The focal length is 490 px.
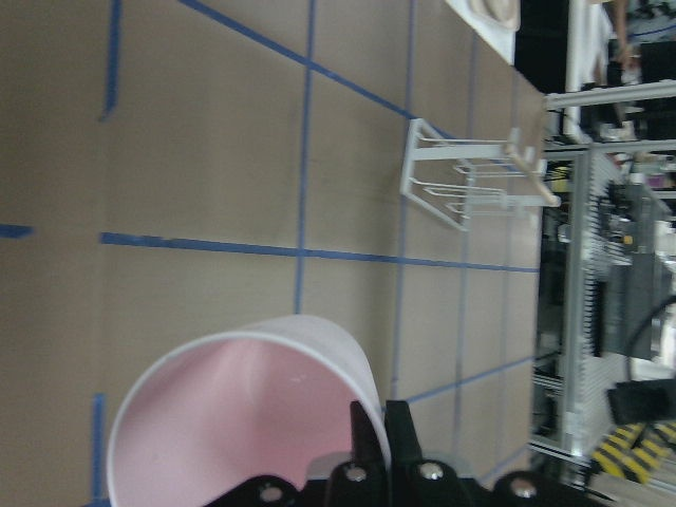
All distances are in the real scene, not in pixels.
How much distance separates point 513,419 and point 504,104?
78.9 cm

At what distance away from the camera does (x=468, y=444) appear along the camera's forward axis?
1.06 meters

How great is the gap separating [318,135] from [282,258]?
6.60 inches

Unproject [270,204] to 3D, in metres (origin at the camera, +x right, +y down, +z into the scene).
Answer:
(-0.083, -0.060, 0.578)

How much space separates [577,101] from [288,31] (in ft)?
3.38

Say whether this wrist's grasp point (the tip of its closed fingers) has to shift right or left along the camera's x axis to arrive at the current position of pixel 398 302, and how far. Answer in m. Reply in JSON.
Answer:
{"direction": "right", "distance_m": 0.084}

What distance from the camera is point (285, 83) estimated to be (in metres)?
0.58

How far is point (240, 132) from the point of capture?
536 mm

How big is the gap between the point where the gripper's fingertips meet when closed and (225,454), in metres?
0.07

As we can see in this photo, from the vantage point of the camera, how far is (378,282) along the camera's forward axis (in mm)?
763

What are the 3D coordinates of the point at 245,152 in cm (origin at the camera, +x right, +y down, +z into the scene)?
(-10.6, -11.4, 54.3)

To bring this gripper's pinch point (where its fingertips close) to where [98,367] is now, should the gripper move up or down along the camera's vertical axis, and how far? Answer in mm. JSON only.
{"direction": "down", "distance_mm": 41}

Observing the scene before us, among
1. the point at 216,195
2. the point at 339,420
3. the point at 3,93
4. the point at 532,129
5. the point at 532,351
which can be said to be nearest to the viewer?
the point at 339,420

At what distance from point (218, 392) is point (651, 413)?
323mm

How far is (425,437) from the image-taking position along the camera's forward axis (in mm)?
915

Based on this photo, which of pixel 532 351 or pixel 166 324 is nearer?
pixel 166 324

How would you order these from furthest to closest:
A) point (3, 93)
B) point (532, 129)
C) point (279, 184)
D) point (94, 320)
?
point (532, 129)
point (279, 184)
point (94, 320)
point (3, 93)

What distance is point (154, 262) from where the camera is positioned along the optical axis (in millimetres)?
468

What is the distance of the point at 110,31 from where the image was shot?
0.42 metres

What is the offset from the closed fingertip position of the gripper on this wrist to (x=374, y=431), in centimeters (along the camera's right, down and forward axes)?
(-0.3, -0.9, -2.5)

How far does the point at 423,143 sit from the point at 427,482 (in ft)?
2.55

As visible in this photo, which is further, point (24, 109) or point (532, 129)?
point (532, 129)

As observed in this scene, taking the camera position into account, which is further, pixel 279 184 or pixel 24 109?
pixel 279 184

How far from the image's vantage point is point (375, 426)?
13.6 centimetres

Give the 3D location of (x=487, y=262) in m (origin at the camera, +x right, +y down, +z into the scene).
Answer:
(0.327, 0.015, 1.093)

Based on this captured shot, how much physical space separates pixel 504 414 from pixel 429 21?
3.004 feet

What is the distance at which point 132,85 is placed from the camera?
43.8 centimetres
